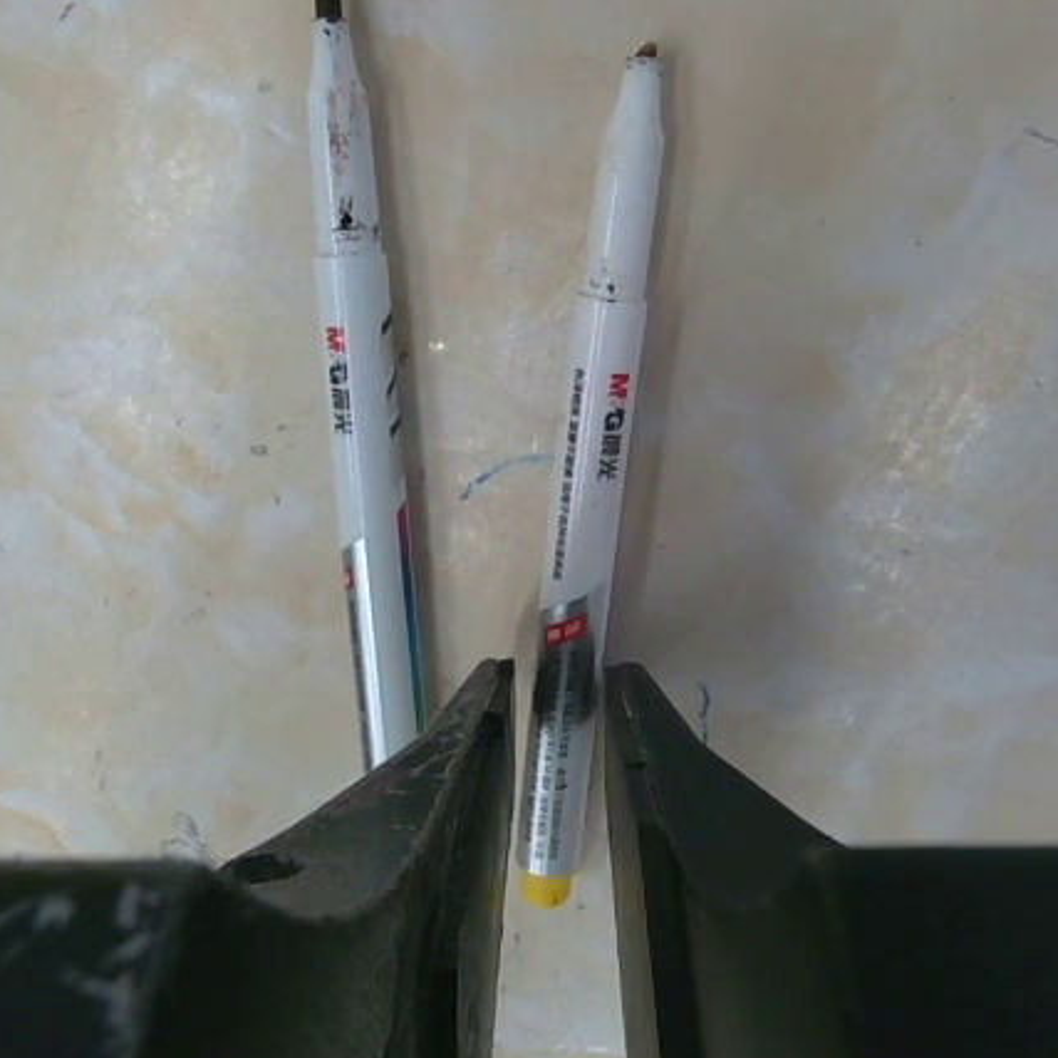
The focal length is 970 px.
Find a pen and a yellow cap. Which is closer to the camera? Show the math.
Pen: at (613, 310), depth: about 13.2 cm
Yellow cap: at (546, 890), depth: about 16.0 cm
Compare the depths: 13.2 < 16.0
Closer to the camera: pen
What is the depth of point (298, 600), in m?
0.160
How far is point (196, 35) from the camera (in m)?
0.133
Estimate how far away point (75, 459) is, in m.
0.158
